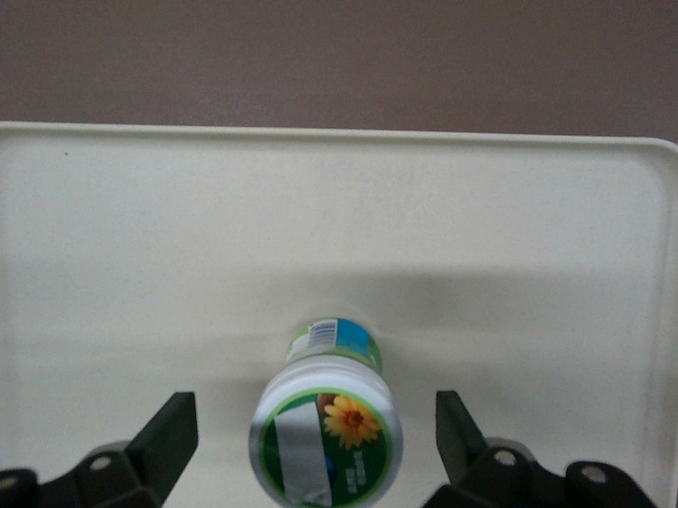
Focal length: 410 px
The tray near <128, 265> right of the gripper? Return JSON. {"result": false}
